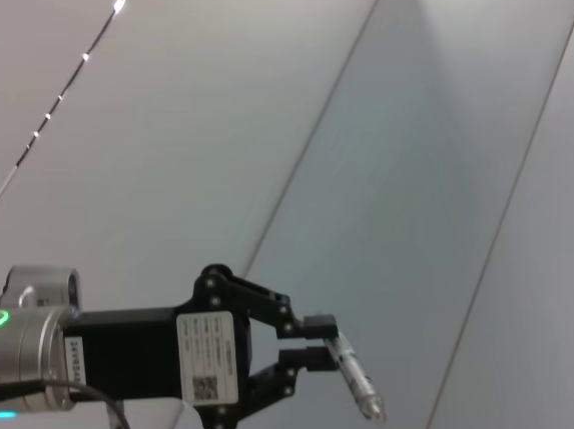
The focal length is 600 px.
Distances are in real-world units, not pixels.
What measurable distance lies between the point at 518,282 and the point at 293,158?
454 millimetres

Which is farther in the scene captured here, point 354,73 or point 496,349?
point 354,73

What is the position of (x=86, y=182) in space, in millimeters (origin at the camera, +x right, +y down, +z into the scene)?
(-268, -43, 823)

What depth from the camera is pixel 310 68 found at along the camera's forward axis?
993 millimetres

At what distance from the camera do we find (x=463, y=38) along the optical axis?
84.5 cm

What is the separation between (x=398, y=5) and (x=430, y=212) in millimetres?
444

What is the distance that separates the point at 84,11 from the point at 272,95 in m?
0.295

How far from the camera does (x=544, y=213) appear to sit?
0.620 metres

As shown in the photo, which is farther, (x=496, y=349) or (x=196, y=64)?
(x=196, y=64)

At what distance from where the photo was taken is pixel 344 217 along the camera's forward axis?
0.844m

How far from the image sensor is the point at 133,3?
859 mm

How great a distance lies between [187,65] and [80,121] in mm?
176

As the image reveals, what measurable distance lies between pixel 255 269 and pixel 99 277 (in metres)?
0.229

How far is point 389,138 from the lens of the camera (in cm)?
85.7

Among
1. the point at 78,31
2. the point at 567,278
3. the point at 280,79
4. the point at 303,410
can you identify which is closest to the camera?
the point at 567,278

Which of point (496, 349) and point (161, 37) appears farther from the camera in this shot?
point (161, 37)

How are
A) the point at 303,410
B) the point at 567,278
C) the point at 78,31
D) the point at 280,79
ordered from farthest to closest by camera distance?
the point at 280,79, the point at 78,31, the point at 303,410, the point at 567,278

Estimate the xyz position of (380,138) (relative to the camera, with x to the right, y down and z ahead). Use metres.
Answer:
(0.134, -0.110, 0.870)

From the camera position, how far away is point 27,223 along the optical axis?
0.786m

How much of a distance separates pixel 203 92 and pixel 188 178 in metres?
0.131

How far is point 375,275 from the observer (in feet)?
2.441

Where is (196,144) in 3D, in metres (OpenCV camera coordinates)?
(-0.133, -0.104, 0.898)

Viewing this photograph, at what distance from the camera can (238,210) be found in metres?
0.930
